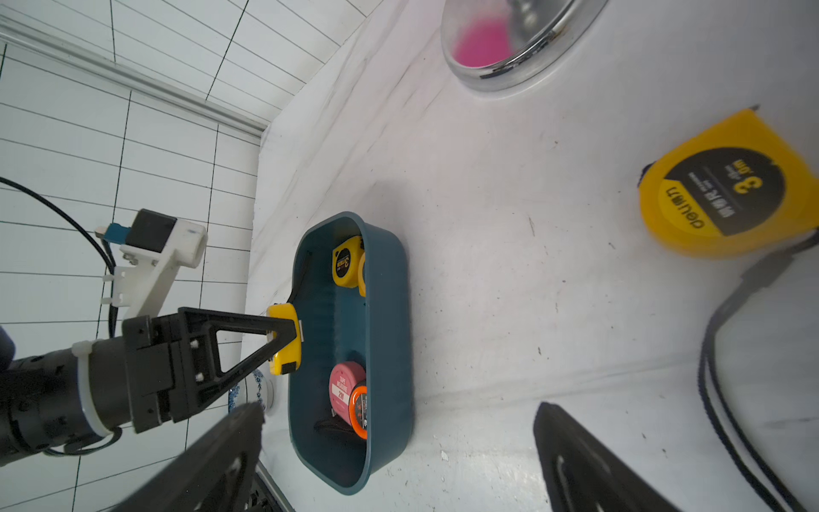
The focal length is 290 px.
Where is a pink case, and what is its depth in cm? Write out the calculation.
Pixel: (348, 374)
Opposite edges: (336, 411), (352, 361)
Size in the image = sqrt((352 - 336)**2 + (411 - 361)**2) = 52 px
Physical size ~ 6.1 cm
Depth = focal length * physical size / size in the image = 290 * 6.1 / 52 = 34.0 cm
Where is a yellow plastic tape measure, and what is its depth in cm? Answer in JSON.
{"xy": [729, 194], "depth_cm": 13.0}
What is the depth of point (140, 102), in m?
0.657
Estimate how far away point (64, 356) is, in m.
0.168
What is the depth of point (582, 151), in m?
0.200
